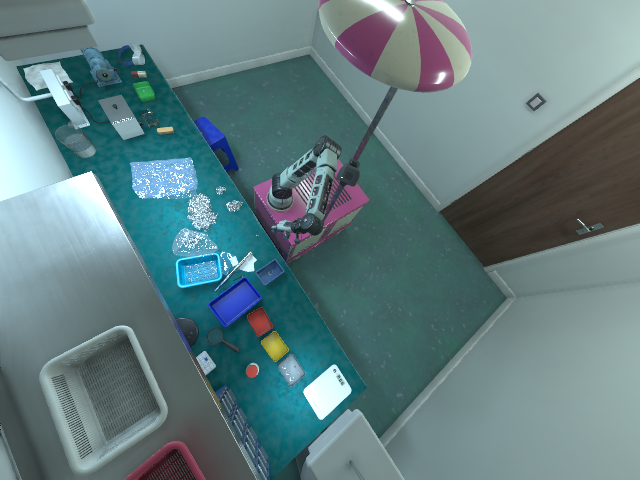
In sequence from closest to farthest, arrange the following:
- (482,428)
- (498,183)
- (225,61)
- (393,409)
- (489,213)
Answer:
1. (482,428)
2. (393,409)
3. (498,183)
4. (489,213)
5. (225,61)

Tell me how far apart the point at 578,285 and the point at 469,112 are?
1.731 metres

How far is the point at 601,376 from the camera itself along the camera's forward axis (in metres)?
1.328

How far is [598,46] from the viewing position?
140.6 cm

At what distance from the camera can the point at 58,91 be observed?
1.390 metres

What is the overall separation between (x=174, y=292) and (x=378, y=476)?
3.971 feet

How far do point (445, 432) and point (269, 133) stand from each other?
3027 millimetres

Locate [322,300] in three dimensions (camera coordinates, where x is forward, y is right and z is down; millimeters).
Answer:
(2222, 23, 548)

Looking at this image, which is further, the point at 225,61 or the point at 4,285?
the point at 225,61

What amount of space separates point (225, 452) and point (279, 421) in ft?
2.689

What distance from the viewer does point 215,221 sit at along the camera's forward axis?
1489 millimetres

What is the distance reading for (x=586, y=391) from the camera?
1.307 m

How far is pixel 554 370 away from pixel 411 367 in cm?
97.9

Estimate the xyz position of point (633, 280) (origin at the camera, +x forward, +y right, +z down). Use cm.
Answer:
(177.5, 226.6, 29.3)

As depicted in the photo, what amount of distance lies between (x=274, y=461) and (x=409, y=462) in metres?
0.991

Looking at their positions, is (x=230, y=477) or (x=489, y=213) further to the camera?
(x=489, y=213)

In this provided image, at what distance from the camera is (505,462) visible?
1.243 m

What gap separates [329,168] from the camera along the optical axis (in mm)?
1123

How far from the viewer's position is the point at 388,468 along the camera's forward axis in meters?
0.556

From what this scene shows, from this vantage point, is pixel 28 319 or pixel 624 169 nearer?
pixel 28 319

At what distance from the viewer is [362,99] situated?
2.972 metres

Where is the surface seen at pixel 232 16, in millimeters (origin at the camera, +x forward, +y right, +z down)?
(2416, -861, -2199)

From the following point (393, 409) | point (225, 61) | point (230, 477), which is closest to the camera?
point (230, 477)
